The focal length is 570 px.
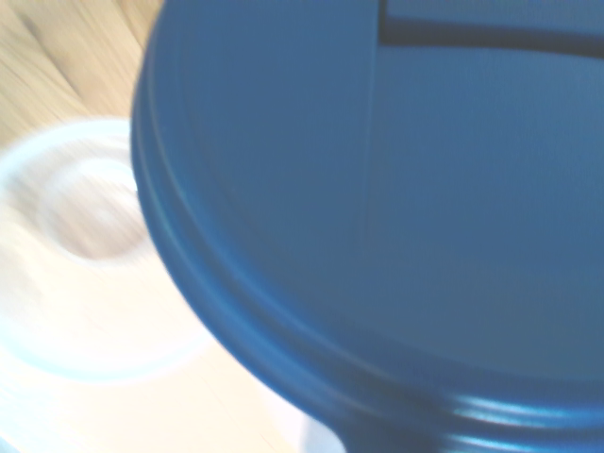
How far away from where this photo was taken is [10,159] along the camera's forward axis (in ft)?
1.29

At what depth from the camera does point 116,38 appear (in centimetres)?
39.0

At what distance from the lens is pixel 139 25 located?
0.39 metres

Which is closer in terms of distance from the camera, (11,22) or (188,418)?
(11,22)

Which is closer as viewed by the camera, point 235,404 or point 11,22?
point 11,22

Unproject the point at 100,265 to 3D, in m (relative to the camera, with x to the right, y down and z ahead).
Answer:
(-0.155, 0.034, 0.439)

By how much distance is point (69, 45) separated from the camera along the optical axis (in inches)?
15.02

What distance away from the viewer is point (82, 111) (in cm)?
39.7

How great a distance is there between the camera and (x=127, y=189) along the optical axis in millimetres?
425

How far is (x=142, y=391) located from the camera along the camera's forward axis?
50.1 cm

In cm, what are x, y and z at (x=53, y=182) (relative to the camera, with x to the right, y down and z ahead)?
(-17.7, -2.7, 40.9)

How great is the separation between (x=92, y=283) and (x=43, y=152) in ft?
0.35

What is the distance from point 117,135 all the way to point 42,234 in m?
0.09

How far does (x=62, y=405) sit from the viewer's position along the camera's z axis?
0.48 m

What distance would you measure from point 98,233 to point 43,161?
64mm

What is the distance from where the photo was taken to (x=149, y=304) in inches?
18.27

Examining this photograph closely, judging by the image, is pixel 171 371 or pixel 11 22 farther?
pixel 171 371

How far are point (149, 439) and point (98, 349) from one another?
0.374 ft

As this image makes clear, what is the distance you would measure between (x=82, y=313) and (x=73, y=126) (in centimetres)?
14.8

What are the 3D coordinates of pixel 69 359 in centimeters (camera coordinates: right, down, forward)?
(-18.7, 11.1, 46.2)

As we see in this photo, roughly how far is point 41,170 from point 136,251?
0.294ft
